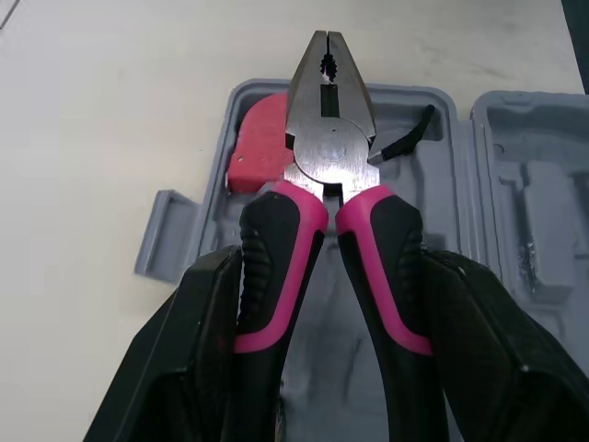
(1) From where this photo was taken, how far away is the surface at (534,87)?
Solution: Roughly 8.5 inches
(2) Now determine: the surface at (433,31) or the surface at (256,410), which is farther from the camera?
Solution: The surface at (433,31)
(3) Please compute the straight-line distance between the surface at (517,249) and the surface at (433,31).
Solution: Roughly 6.4 inches
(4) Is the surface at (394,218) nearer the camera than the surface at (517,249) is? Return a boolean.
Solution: True
